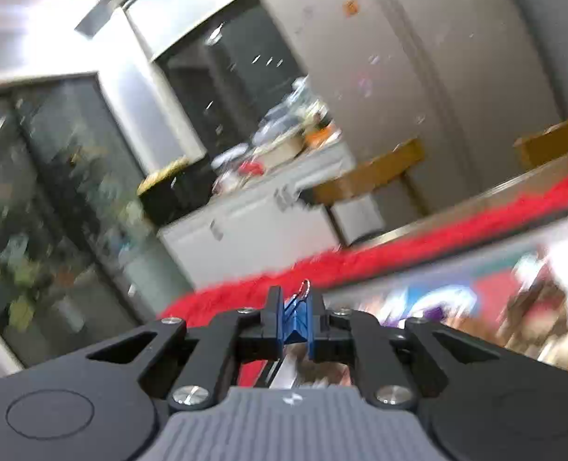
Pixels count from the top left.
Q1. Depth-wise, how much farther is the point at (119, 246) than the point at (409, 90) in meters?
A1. About 0.90 metres

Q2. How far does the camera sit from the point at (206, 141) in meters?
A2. About 2.45 metres

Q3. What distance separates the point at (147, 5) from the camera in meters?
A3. About 2.02 metres

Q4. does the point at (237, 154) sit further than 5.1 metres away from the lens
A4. No

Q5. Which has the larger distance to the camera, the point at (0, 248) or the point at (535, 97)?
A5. The point at (0, 248)

